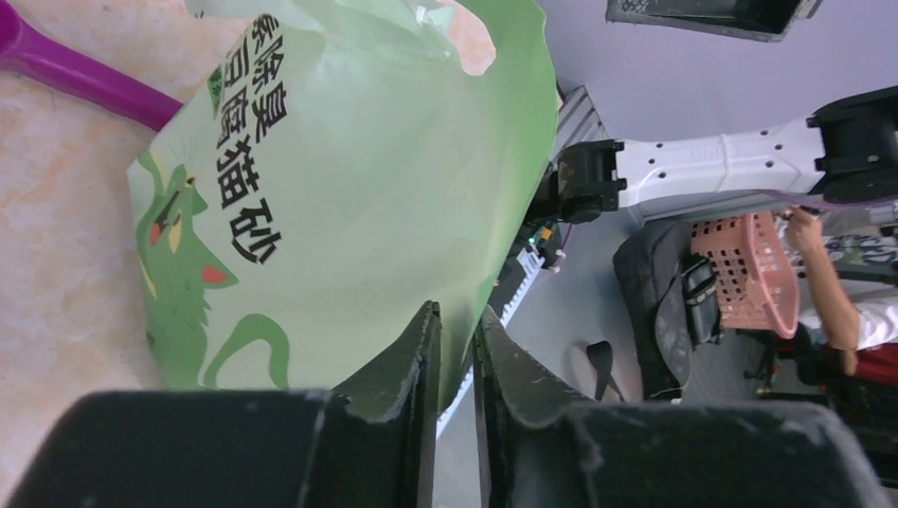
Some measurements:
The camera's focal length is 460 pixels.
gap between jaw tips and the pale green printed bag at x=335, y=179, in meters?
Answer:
0.075
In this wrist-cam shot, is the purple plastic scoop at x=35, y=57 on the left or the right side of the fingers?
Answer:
left
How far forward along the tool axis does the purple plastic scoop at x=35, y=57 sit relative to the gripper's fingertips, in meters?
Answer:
0.181
